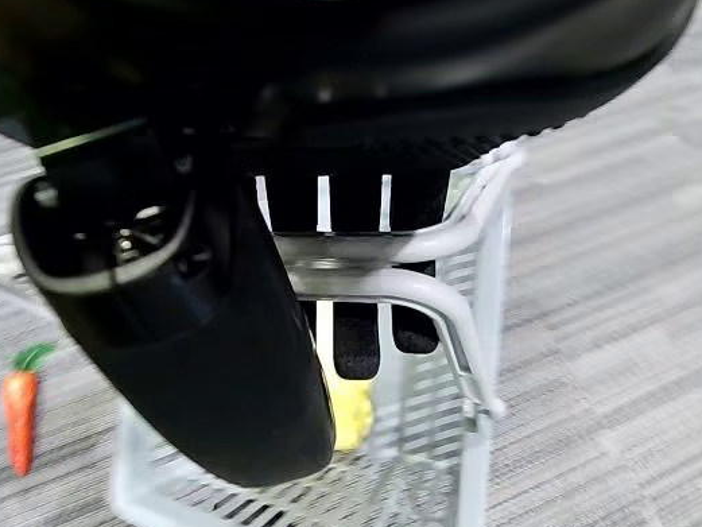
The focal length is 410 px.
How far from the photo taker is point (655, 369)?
67.6cm

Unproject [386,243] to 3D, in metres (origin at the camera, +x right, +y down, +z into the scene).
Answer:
(0.009, -0.005, 0.109)

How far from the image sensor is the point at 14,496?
0.525 metres

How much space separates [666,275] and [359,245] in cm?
85.7

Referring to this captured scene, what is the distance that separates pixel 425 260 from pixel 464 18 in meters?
0.070

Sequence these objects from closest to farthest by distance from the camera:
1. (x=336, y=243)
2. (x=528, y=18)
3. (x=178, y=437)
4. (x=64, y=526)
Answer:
1. (x=528, y=18)
2. (x=178, y=437)
3. (x=336, y=243)
4. (x=64, y=526)

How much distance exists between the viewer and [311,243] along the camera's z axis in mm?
107

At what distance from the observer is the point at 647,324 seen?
71.3 centimetres

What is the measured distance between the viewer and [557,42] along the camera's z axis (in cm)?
4.9

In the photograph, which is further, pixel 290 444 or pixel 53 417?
pixel 53 417

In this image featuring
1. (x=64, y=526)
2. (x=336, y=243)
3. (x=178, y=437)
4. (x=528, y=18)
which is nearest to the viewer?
(x=528, y=18)

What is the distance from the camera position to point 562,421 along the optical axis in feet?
2.068

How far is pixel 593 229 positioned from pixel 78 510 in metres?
0.973

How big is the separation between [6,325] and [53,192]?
0.802m

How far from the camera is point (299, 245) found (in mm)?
107

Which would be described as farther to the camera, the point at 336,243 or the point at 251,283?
the point at 336,243

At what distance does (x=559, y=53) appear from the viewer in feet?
0.165

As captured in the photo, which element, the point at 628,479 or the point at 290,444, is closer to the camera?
the point at 290,444

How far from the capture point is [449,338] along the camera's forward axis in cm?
12.5

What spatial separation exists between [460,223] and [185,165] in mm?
80

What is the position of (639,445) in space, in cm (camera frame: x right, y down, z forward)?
(43.7, 27.7, 62.0)

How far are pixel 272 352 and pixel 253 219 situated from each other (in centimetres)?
2.4

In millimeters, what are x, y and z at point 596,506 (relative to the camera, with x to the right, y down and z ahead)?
(353, 351, 577)
